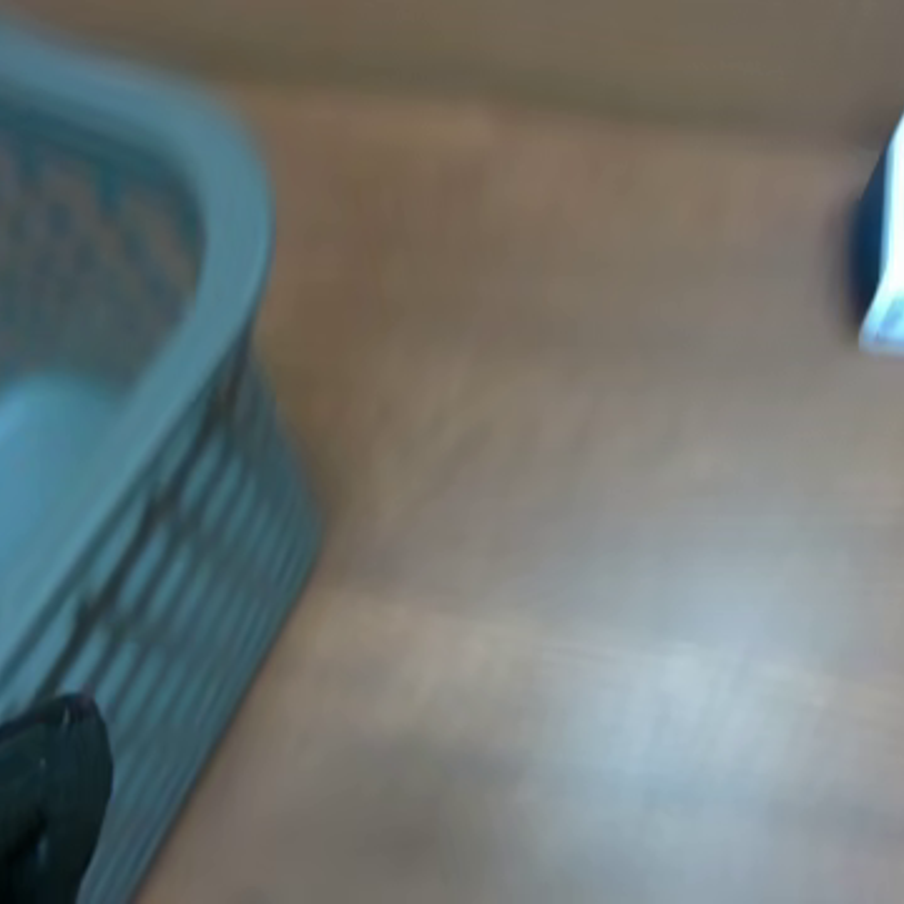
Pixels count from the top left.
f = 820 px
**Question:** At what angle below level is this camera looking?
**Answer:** roughly 66°

